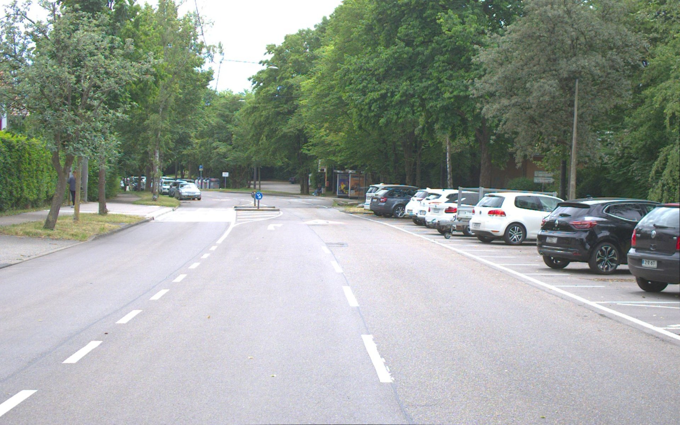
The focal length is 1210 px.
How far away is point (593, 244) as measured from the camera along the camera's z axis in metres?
22.2

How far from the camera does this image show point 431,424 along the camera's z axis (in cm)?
808

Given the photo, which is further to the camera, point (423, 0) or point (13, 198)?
point (423, 0)

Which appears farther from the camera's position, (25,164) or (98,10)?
(25,164)

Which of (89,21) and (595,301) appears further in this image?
(89,21)

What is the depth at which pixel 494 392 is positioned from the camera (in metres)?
9.25

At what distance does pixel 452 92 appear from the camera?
53249 mm

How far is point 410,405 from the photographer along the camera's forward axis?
874 cm

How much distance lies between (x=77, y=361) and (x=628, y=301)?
30.0ft

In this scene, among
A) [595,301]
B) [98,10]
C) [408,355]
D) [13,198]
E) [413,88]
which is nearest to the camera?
[408,355]

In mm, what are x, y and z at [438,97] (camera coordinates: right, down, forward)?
(4420, -4845, 53282)

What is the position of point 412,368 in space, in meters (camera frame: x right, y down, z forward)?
(0.64, 1.37, 10.44)

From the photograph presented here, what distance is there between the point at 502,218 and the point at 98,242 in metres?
11.1

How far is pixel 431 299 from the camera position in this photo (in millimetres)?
16835

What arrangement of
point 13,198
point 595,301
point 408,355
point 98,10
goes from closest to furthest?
1. point 408,355
2. point 595,301
3. point 98,10
4. point 13,198

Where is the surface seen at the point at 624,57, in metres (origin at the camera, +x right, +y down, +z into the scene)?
(9.68, -5.05, 40.93)

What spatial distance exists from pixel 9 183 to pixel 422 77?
20.0 metres

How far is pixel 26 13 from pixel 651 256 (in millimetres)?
18665

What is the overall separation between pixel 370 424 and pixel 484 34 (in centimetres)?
4508

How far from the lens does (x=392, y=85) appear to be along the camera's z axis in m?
54.3

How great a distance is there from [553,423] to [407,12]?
5214 centimetres

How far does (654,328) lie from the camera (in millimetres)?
13865

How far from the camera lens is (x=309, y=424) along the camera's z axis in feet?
25.9
